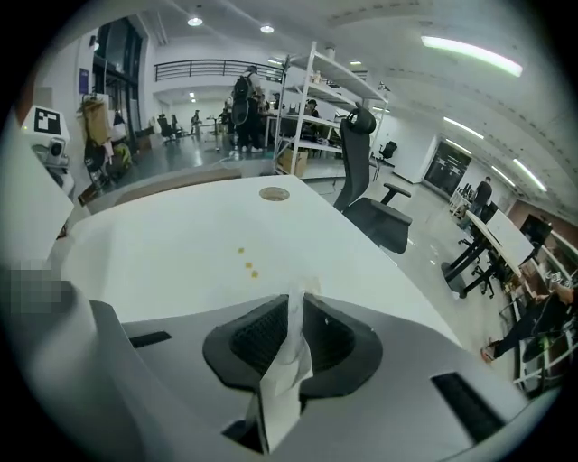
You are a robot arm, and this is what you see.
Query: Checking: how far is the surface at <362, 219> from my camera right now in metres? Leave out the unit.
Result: 0.898
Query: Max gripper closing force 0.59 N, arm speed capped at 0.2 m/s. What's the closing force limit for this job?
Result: 0.59 N
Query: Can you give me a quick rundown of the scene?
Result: A gripper is over a white table in a large, bright indoor workspace. There's an office chair and metal shelving past the table, with several people and more desks in the background. A railed upper level is visible at the back.
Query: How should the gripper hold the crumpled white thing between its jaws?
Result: Keep a light, steady grip, since it looks thin and could tear or slip.
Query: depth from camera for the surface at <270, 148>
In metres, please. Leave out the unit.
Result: 2.782
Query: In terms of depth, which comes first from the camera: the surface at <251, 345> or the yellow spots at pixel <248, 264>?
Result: surface at <251, 345>
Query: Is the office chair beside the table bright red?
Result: No, it's black.
